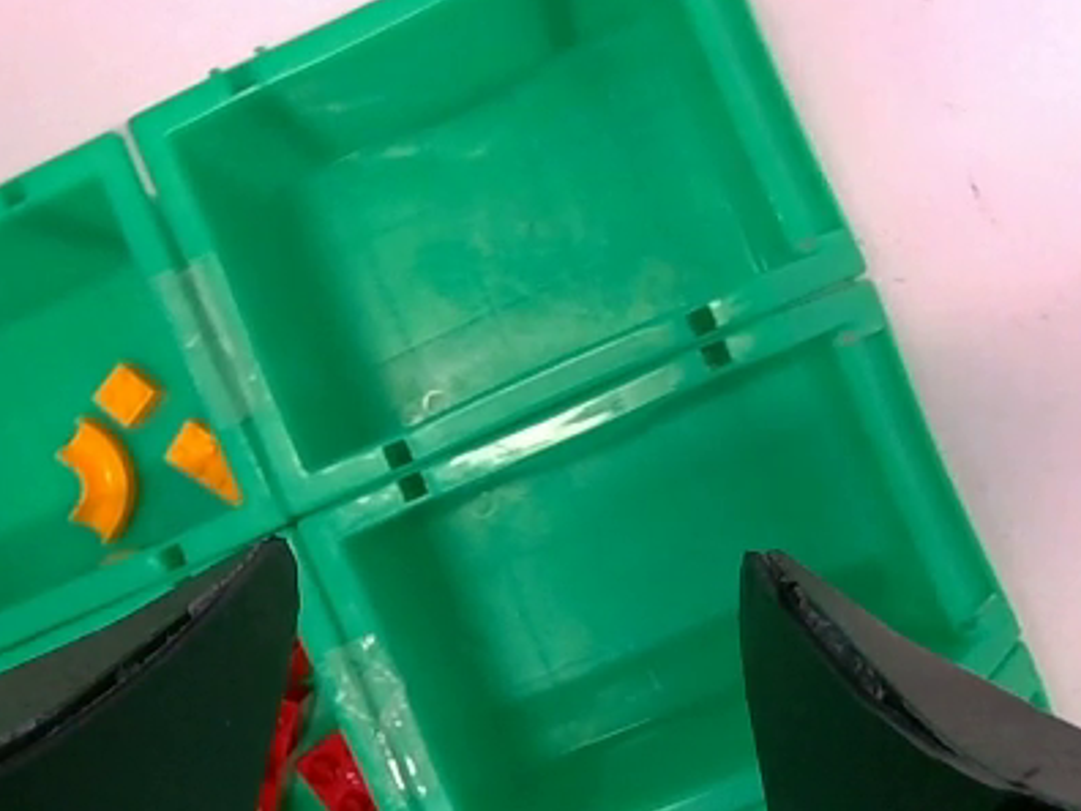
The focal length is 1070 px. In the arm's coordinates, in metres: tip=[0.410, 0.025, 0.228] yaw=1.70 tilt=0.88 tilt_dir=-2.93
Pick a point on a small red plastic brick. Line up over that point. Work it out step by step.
Small red plastic brick: at (331, 774)
Spot straight below the gripper: (603, 488)
Offset right in the picture ≈ -0.089 m
Offset up in the picture ≈ -0.096 m
Picture right, in the arm's axes = (cos(yaw), sin(yaw)) = (cos(1.70), sin(1.70)) = (-0.129, 0.992)
Picture up, in the arm's axes = (-sin(yaw), cos(yaw)) = (-0.992, -0.129)
Move = offset right × picture right + offset up × picture up = -0.089 × (-0.129, 0.992) + (-0.096) × (-0.992, -0.129) = (0.107, -0.076) m
Target = tip + move = (0.410, 0.025) + (0.107, -0.076) = (0.517, -0.051) m
Length of the move = √(0.107² + (-0.076)²) = 0.131 m
Lined up before moving (within 0.02 m)? 0.131 ≥ 0.02, so no
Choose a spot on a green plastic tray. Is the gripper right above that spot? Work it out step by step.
Green plastic tray: at (459, 203)
Spot straight below the gripper: (603, 488)
Offset right in the picture ≈ -0.050 m
Offset up in the picture ≈ 0.096 m
Picture right, in the arm's axes = (cos(yaw), sin(yaw)) = (cos(1.70), sin(1.70)) = (-0.129, 0.992)
Picture up, in the arm's axes = (-sin(yaw), cos(yaw)) = (-0.992, -0.129)
Move = offset right × picture right + offset up × picture up = -0.050 × (-0.129, 0.992) + 0.096 × (-0.992, -0.129) = (-0.089, -0.062) m
Target = tip + move = (0.410, 0.025) + (-0.089, -0.062) = (0.321, -0.037) m
Length of the move = √((-0.089)² + (-0.062)²) = 0.108 m
Lined up (within 0.02 m)? 0.108 ≥ 0.02, so no
